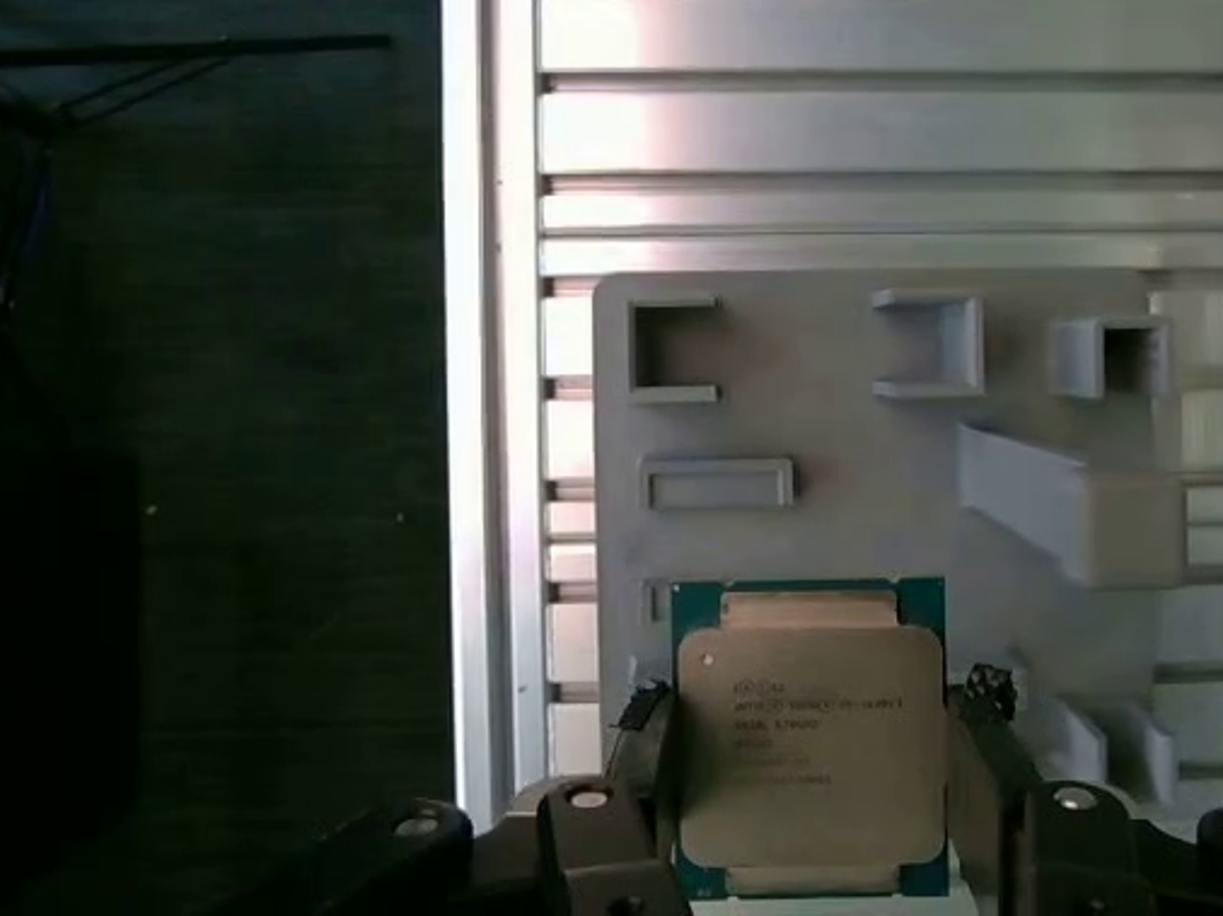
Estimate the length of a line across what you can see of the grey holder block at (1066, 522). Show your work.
Actual size ≈ 2.8 cm
Endpoints: (1057, 562), (1082, 461)
Apparent size = √((1082 − 1057)² + (562 − 461)²) = 104 px
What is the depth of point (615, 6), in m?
0.373
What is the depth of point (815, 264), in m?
0.377
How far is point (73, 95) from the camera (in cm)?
109.7
